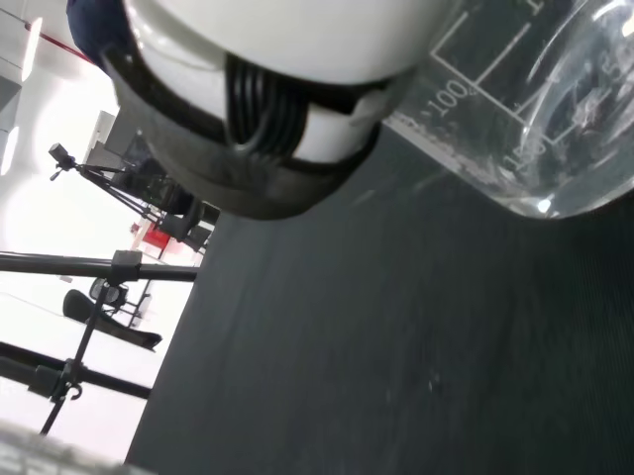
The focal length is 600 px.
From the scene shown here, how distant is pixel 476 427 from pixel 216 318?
351 mm

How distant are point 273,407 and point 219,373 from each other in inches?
4.89

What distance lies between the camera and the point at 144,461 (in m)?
0.47

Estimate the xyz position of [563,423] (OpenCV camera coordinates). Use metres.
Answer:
(0.046, 0.035, 0.115)

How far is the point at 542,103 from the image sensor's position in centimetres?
11.4

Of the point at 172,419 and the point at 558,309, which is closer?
the point at 558,309

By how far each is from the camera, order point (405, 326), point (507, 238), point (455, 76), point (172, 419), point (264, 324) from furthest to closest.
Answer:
point (172, 419) > point (264, 324) > point (405, 326) > point (507, 238) > point (455, 76)

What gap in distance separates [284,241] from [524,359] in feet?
0.84

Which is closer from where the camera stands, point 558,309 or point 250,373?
point 558,309

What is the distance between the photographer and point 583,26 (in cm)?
10.9

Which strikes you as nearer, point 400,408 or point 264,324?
point 400,408

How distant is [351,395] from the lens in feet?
0.66

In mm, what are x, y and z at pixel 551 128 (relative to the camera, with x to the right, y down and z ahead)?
(44, -21, 116)

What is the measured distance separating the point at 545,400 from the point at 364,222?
0.15 m

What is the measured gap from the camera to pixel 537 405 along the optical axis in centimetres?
12.3

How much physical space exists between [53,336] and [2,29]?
3426mm

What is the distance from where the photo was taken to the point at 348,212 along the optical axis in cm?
28.9

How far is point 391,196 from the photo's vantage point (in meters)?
0.25

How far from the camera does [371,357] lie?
19.8 centimetres

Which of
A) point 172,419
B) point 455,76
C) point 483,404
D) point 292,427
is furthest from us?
point 172,419

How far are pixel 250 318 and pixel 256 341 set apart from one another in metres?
0.04

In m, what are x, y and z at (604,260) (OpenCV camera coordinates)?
(0.058, 0.005, 0.124)

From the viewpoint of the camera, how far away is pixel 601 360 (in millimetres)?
113
